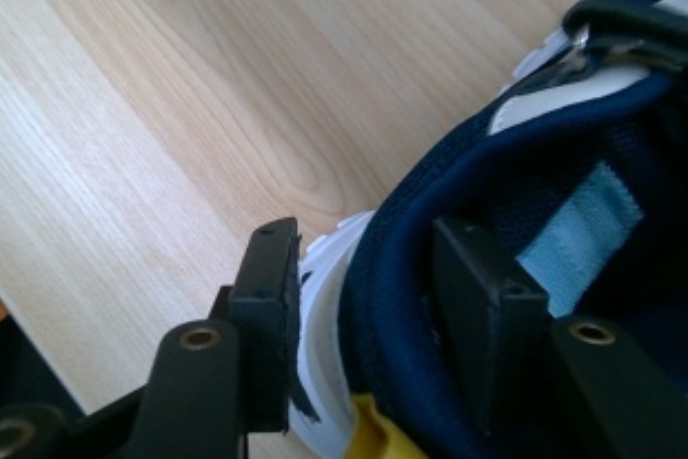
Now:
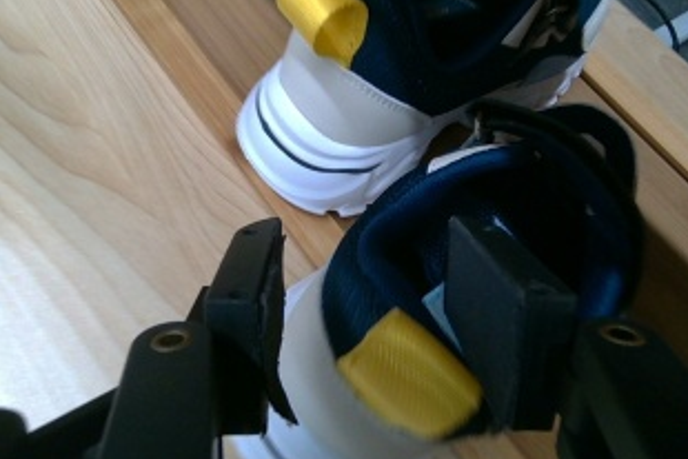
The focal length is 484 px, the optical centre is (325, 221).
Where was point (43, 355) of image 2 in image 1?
out of view
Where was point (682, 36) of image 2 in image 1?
out of view
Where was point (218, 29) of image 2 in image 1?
out of view
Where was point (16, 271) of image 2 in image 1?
out of view
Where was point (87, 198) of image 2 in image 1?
out of view
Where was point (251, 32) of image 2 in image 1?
out of view
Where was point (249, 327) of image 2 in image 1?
on the gripper
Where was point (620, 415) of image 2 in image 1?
on the gripper
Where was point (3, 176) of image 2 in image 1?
out of view
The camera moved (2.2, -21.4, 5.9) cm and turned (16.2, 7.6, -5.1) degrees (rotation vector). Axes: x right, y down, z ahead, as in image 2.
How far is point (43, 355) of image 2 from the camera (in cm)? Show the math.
Same point in image 1: out of view, so can't triangulate
Estimated depth ~ 19.2 cm
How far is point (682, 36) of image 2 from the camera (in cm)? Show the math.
Same point in image 1: out of view, so can't triangulate
Estimated depth ~ 130.2 cm
